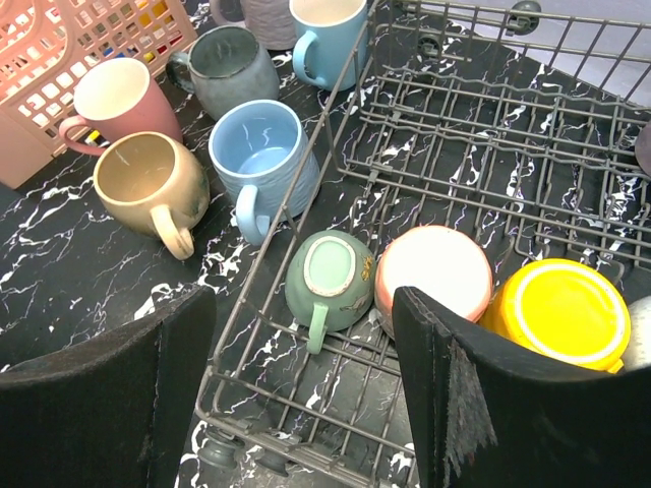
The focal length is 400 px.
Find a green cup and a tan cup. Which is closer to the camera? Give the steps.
Green cup: at (331, 271), depth ~ 32.3 cm
Tan cup: at (150, 182), depth ~ 42.7 cm
Compare the depths: 32.3 < 42.7
Closer: green cup
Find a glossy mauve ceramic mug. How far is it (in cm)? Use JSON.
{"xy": [120, 102], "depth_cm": 39.9}
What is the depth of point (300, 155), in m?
0.374
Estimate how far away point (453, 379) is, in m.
0.089
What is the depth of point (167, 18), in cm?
52.4
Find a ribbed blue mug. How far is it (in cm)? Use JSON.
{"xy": [258, 141], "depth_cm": 43.3}
